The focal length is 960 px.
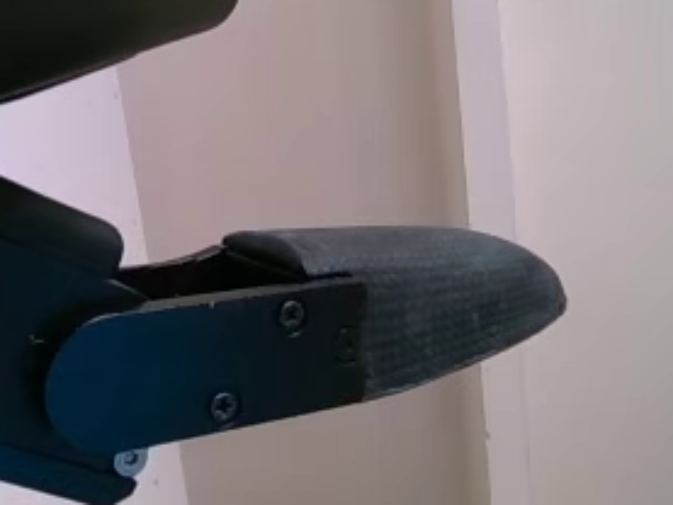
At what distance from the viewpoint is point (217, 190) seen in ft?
1.84

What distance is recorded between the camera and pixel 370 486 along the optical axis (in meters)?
0.62

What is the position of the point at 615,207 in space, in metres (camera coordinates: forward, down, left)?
(0.584, -0.026, -0.157)

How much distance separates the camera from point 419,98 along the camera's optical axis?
1.810 ft

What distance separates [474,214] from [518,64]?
8.9cm

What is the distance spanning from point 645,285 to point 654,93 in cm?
11.3

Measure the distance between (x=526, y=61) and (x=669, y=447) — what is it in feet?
0.85

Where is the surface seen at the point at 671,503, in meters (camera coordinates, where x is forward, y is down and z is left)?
(0.645, 0.156, -0.205)

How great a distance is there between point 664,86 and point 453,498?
0.28m

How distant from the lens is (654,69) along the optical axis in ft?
1.84

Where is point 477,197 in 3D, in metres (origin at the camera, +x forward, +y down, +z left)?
(0.541, -0.030, -0.074)

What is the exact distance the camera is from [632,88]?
0.56 metres

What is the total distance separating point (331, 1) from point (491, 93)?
10.0 cm

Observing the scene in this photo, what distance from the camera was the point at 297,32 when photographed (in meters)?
0.54

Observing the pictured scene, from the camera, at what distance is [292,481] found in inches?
24.48

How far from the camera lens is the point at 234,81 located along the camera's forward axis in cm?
54.3

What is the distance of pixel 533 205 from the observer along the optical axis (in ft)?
1.90
